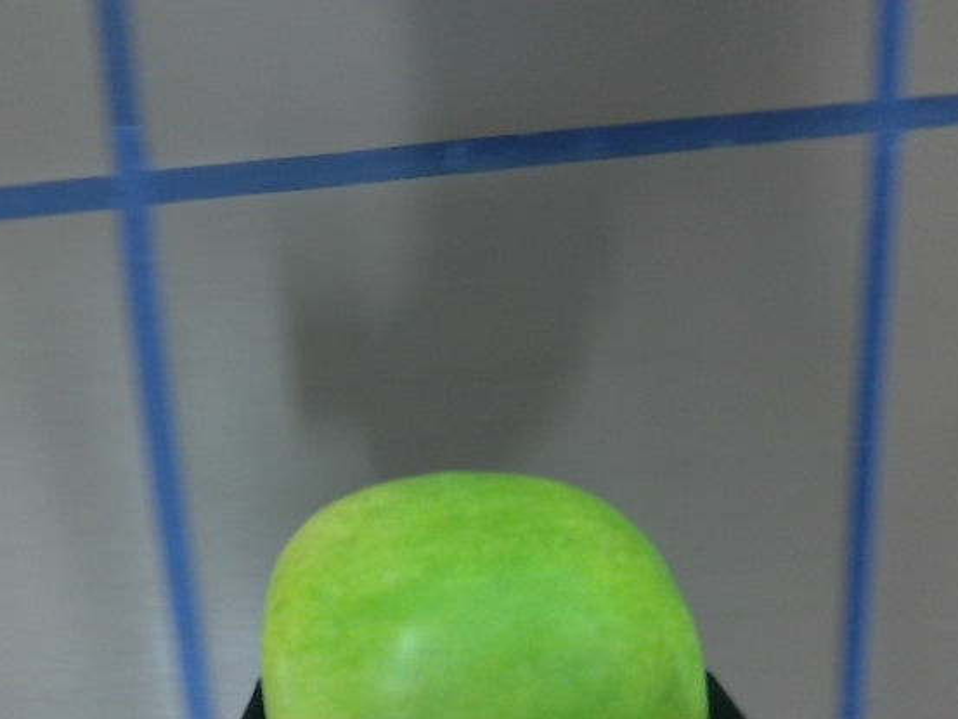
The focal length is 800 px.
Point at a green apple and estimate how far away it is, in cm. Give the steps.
Location: (482, 662)
Edges: (262, 652), (700, 652)
Apparent span = 700 - 262 = 438 px
True span ≈ 8.2 cm
Depth = focal length × true span / apparent span = 800 × 8.2 / 438 = 15.0 cm
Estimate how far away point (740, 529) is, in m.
0.29
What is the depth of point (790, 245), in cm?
27.0
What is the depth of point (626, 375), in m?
0.27
